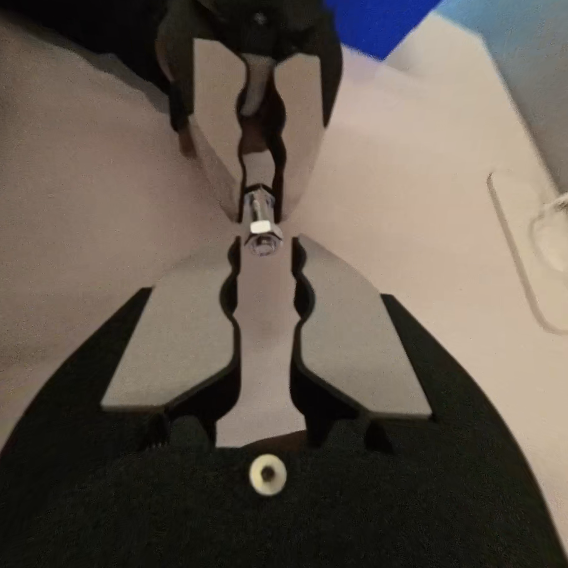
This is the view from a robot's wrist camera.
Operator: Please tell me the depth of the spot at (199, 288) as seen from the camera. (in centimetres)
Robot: approx. 9.1 centimetres
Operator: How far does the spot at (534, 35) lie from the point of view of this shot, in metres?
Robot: approx. 0.551 metres
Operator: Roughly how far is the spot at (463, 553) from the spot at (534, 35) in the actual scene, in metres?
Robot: approx. 0.821 metres
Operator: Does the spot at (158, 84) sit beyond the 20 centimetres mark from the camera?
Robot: yes
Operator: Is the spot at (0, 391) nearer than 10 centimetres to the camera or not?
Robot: no
